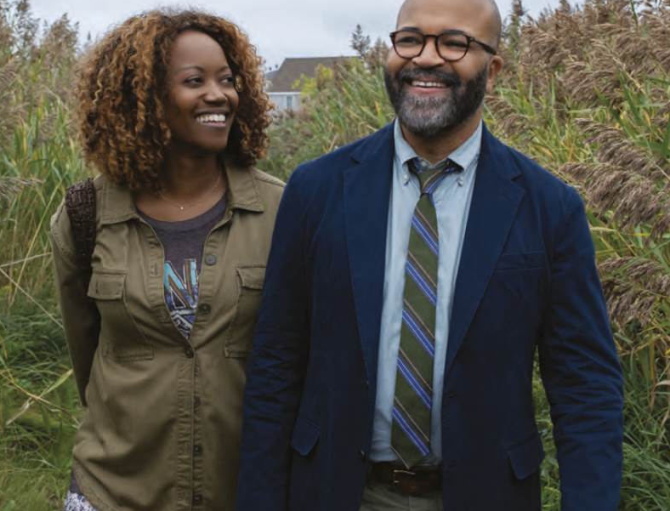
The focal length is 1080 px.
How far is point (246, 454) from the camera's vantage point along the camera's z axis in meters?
2.73

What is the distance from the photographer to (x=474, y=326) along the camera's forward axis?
2.53 meters

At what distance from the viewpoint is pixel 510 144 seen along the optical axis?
5.54 meters

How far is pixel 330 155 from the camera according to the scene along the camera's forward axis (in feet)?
9.39

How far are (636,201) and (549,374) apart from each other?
0.88m

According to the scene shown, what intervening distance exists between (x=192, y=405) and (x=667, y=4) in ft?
9.58

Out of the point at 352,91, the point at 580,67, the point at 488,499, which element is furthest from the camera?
the point at 352,91

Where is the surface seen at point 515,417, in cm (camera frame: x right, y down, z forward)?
(43, 39, 260)

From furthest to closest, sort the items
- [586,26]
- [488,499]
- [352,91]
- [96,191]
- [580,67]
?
1. [352,91]
2. [586,26]
3. [580,67]
4. [96,191]
5. [488,499]

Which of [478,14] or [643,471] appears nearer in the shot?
[478,14]

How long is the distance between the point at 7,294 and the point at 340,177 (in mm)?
4140

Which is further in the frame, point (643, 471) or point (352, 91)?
point (352, 91)

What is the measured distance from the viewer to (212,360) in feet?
9.60

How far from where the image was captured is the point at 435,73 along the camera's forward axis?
8.73ft

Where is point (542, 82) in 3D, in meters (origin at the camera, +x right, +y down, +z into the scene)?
(1.26, -1.05, 6.60)

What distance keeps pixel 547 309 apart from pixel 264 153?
3.57ft

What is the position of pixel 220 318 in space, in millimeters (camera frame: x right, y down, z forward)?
(-313, 172, 2952)

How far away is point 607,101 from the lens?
4819 millimetres

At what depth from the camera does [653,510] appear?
3.55 metres

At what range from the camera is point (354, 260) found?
2607 millimetres

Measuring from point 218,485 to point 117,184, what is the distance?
0.92 m

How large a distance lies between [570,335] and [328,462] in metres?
0.66

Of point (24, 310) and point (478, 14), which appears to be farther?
point (24, 310)
